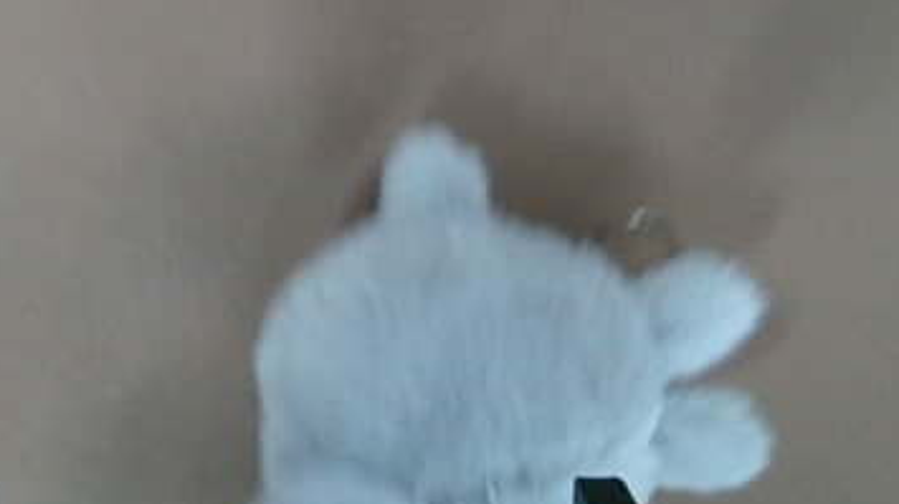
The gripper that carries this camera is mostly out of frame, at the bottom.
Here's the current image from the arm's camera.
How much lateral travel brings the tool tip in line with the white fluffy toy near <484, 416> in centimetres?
Should be 3.8cm right.

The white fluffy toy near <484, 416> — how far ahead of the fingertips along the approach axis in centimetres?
Approx. 3.0cm.

